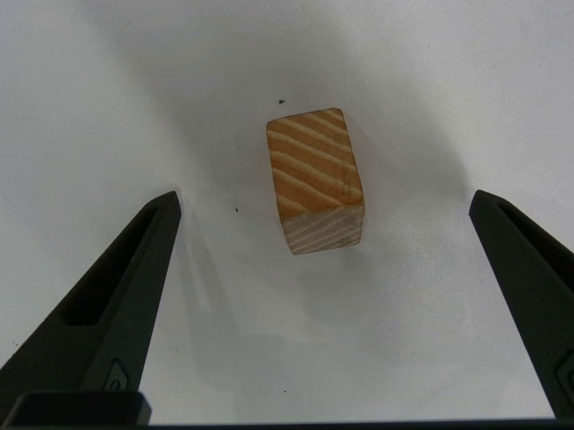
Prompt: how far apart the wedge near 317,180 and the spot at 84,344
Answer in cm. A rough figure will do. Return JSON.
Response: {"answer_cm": 7}

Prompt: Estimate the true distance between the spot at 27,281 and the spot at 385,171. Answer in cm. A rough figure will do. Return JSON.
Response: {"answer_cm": 13}

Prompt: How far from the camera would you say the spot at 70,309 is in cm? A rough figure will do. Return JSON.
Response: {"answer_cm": 8}

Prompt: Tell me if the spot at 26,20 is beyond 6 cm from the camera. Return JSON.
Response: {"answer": true}

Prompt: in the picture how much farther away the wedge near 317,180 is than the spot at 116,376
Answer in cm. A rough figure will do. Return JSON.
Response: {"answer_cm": 4}

